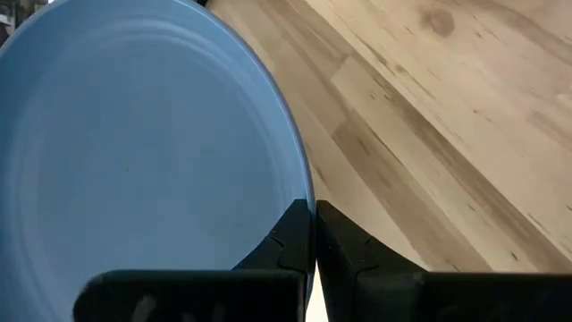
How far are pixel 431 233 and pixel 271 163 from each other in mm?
205

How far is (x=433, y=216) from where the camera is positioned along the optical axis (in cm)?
26.0

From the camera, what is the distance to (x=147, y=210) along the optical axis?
149mm

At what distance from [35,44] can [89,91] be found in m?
0.03

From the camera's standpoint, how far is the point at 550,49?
20.3 cm

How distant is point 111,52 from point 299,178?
0.11m

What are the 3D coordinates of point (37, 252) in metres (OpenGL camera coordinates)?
(-0.142, -0.051, -0.162)

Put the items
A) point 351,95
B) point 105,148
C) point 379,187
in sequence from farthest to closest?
point 351,95 → point 379,187 → point 105,148

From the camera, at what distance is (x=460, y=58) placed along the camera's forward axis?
24.3 centimetres

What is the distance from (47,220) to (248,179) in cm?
12.4

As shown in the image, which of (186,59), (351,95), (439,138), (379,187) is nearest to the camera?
(186,59)

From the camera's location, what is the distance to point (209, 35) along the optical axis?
12.1cm

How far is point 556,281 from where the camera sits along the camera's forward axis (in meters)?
0.04

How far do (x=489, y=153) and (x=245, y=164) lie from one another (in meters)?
0.21

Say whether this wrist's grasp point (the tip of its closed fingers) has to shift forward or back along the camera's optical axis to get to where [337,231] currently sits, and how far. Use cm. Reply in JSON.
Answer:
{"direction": "back", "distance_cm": 3.1}

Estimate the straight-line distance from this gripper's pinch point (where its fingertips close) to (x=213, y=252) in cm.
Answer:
5.9

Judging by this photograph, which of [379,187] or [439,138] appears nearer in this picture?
[439,138]

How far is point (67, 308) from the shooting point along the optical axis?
0.16m

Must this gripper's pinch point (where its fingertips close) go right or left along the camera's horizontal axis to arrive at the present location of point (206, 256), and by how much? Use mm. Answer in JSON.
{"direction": "left", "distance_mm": 49}

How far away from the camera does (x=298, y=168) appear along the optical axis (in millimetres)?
108

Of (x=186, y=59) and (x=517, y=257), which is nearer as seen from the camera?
(x=186, y=59)

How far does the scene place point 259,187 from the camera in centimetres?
12.7

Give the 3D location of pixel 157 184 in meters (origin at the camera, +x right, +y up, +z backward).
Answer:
(-0.066, -0.011, -0.147)

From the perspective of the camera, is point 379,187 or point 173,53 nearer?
point 173,53

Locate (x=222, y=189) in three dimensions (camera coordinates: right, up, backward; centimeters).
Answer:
(-3.1, -1.2, -13.5)

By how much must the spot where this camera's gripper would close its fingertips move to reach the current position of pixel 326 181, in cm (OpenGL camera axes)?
(3.6, -0.2, -23.7)

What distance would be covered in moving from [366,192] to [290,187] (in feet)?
0.68
